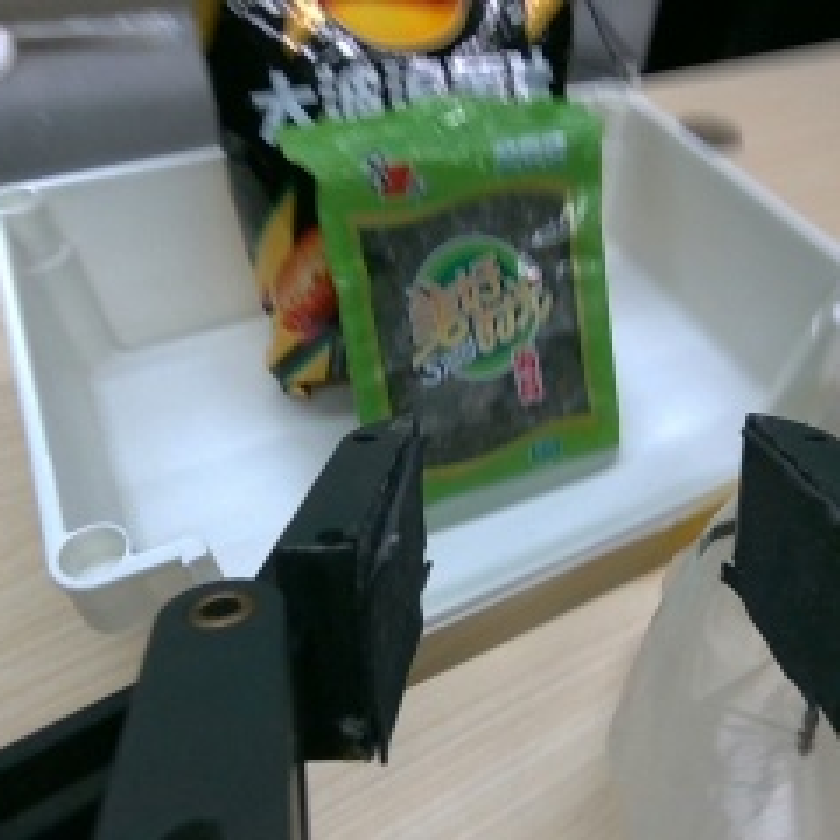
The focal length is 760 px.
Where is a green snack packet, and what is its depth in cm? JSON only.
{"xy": [456, 180], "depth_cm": 25.5}
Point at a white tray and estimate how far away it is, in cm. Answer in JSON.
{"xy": [180, 453], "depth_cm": 30.2}
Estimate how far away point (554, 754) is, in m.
0.24
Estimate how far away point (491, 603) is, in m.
0.25
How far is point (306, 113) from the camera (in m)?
0.26
